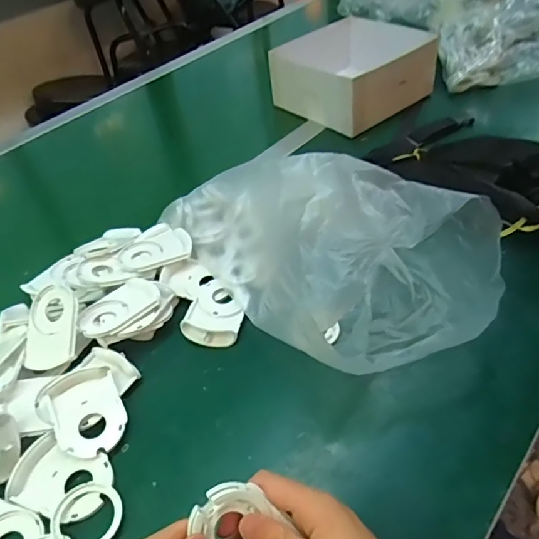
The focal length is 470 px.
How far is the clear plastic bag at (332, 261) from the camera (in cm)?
49.0
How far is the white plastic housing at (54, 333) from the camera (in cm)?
46.8
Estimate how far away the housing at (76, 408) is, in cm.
41.9
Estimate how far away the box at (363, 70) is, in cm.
80.8
